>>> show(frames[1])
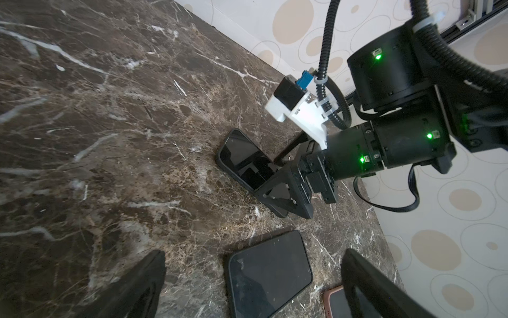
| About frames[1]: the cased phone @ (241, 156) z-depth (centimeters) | 27.7 |
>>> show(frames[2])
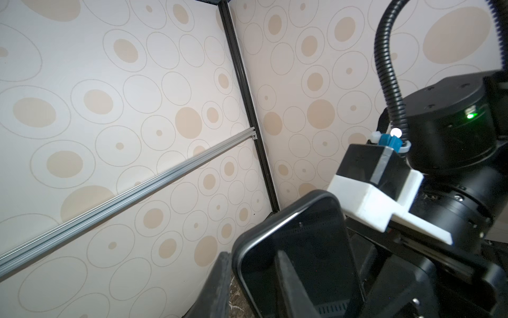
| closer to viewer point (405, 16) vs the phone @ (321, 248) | phone @ (321, 248) |
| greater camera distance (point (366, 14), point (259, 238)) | point (366, 14) |
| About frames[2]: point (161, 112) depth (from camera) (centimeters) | 57.4 |
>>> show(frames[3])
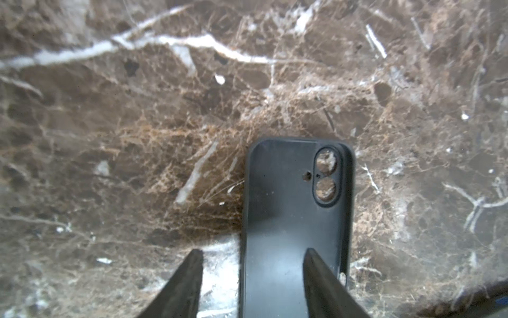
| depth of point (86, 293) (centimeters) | 10.2 |
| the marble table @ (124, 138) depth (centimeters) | 10.2 |
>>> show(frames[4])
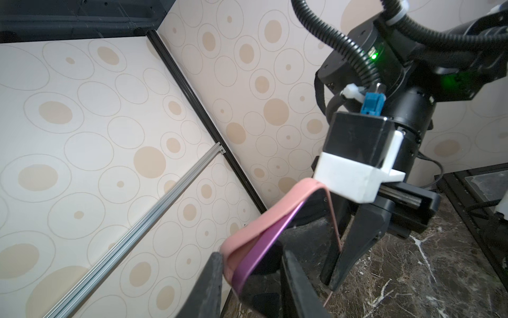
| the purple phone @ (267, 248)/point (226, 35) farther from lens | point (226, 35) |
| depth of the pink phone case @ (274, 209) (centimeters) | 10.0 |
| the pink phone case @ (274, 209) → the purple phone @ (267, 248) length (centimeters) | 2.0 |
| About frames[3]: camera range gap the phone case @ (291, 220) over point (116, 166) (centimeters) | 2.1 |
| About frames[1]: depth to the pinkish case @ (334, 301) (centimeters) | 28.4 |
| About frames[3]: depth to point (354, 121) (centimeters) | 13.1 |
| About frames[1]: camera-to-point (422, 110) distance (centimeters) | 17.3 |
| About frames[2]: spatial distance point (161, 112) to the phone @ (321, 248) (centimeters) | 60.3 |
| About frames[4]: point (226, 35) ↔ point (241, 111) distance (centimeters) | 26.3 |
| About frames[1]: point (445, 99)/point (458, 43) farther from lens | point (458, 43) |
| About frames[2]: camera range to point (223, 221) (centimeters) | 75.9 |
